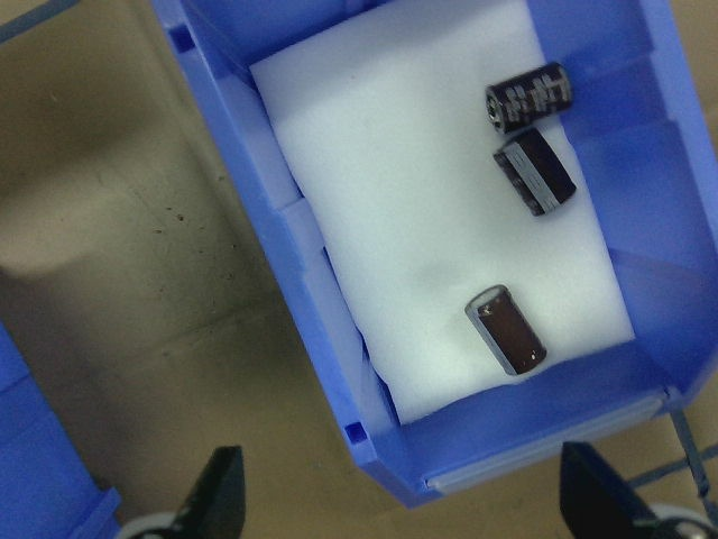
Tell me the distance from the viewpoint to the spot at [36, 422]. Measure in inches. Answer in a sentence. From the lens, the spot at [36, 422] is about 14.2 in away.
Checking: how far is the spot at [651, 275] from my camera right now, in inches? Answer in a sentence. Looking through the camera, the spot at [651, 275] is about 11.9 in away.
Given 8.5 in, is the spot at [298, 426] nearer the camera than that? No.
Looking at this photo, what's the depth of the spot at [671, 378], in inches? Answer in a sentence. The camera sees the spot at [671, 378] at a depth of 12.2 in.
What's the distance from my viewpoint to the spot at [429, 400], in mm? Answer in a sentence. In this image, the depth of the spot at [429, 400] is roughly 354 mm.
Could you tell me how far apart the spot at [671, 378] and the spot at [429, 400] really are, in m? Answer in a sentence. The actual distance between the spot at [671, 378] and the spot at [429, 400] is close to 0.149 m.
